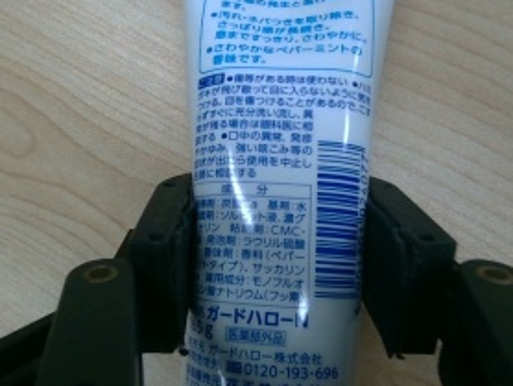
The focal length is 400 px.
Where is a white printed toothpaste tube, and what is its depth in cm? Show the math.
Location: (286, 17)
Endpoints: (194, 179), (368, 179)
Span in pixels = 368 - 194 = 174 px
Actual span: about 3.4 cm
Depth = focal length * actual span / span in pixels = 400 * 3.4 / 174 = 7.8 cm
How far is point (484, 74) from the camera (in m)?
0.110
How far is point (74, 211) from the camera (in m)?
0.118
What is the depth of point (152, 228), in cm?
7.1
